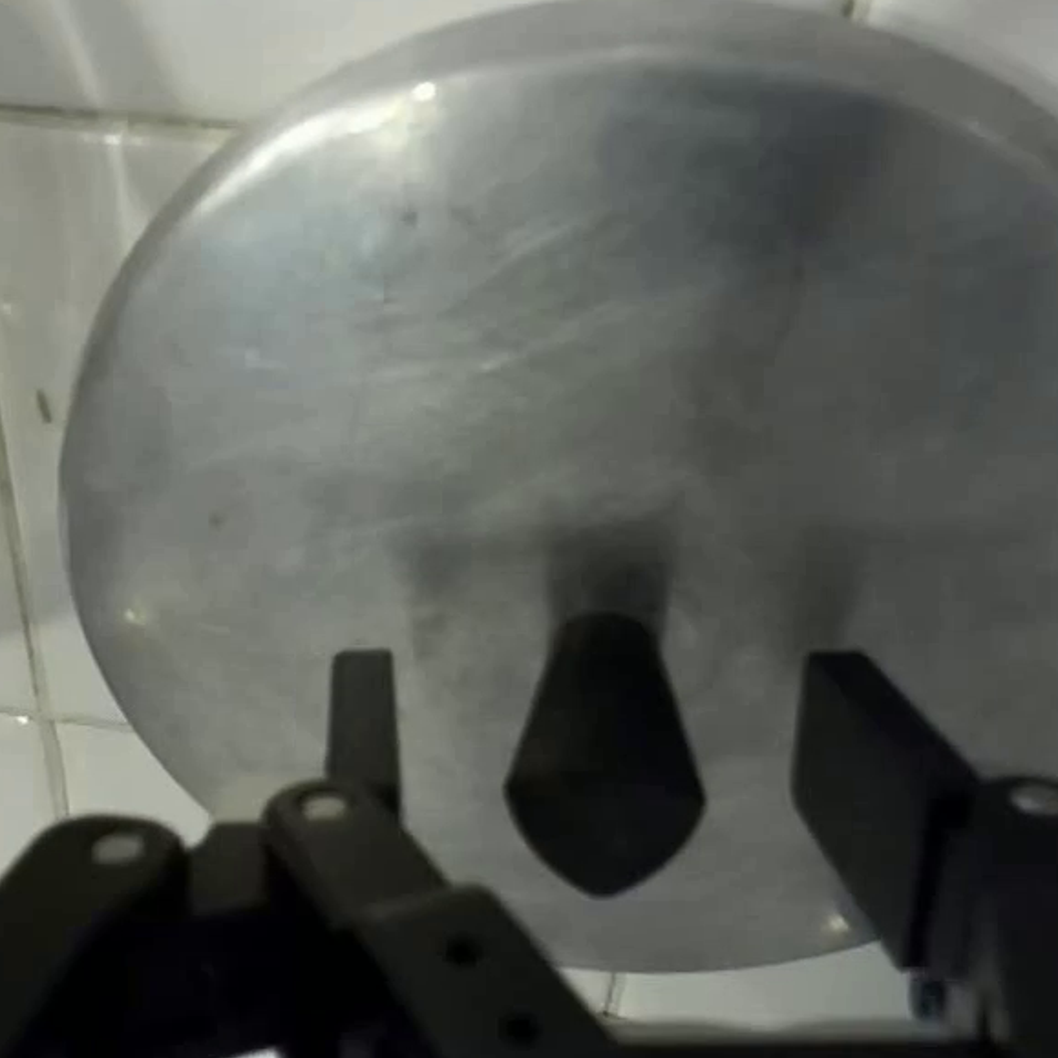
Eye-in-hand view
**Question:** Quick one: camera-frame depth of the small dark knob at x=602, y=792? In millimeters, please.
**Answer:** 154 mm

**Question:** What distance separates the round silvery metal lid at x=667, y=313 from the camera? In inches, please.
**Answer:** 6.0 in

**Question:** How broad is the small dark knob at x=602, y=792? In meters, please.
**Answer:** 0.023 m

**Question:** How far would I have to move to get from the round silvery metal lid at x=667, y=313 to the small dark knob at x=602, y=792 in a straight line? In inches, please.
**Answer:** 2.2 in

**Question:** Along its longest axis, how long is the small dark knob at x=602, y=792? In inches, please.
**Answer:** 1.3 in

